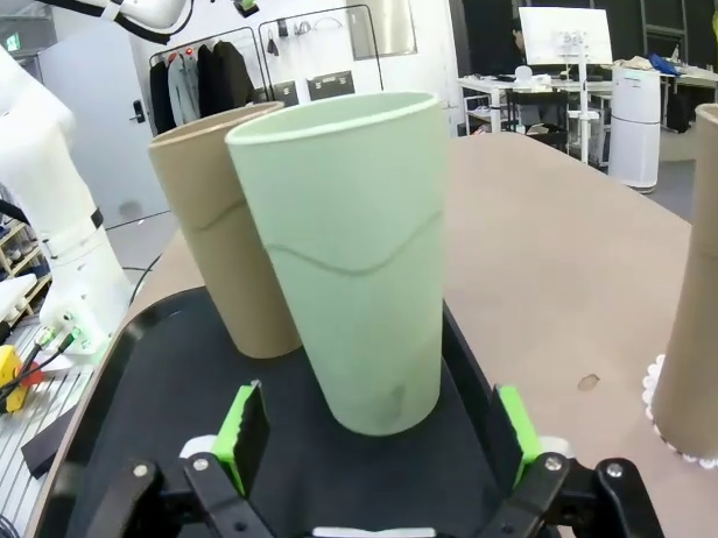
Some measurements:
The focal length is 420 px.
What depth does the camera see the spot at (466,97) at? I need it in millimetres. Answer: 3448 millimetres.
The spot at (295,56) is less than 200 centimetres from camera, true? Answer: No.
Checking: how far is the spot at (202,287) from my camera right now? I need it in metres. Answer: 0.364 metres.
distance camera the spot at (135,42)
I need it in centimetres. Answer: 309.7 centimetres.
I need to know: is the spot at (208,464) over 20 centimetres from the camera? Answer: No.
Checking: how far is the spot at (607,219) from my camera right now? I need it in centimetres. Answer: 38.0 centimetres.
